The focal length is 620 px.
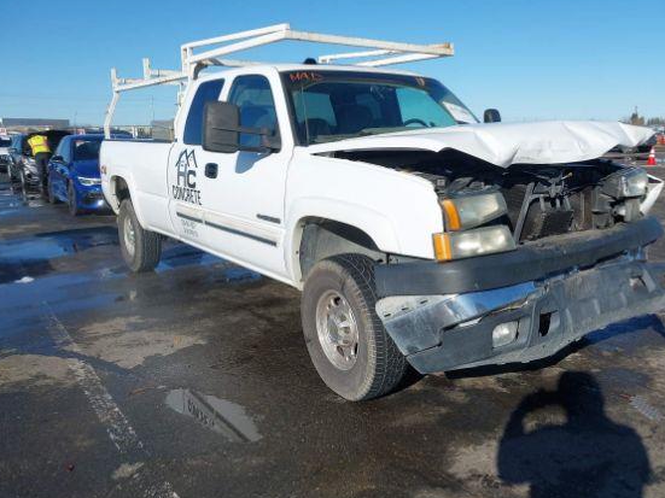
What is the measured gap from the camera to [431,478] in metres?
2.90

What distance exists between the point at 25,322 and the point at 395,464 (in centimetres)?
402

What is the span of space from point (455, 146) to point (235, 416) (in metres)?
1.99

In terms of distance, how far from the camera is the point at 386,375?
3484 millimetres

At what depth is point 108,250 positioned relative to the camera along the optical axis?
9155 mm

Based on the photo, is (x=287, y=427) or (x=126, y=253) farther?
(x=126, y=253)

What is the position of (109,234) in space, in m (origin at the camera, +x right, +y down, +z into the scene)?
(-3.82, -0.25, 10.66)

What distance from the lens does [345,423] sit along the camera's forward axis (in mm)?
3469

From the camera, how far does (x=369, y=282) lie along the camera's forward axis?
11.3ft

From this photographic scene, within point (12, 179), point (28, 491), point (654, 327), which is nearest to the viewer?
point (28, 491)

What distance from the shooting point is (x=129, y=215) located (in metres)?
7.22

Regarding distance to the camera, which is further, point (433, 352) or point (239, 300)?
point (239, 300)

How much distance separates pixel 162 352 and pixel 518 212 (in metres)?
2.84

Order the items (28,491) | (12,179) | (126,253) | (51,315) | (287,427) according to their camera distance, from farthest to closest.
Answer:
(12,179) > (126,253) > (51,315) > (287,427) > (28,491)

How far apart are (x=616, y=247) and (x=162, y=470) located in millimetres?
2846

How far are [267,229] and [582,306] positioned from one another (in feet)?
7.20

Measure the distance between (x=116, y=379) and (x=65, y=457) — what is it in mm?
1049

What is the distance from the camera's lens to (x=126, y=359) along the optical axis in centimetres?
460

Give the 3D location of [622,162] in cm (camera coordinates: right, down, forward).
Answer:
(210, -63, 444)

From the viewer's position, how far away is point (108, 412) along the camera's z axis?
3720mm

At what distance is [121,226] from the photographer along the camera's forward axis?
7.52 metres

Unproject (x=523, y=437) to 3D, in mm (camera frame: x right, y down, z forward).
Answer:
(1014, 1001, 3239)

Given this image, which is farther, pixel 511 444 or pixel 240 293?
pixel 240 293
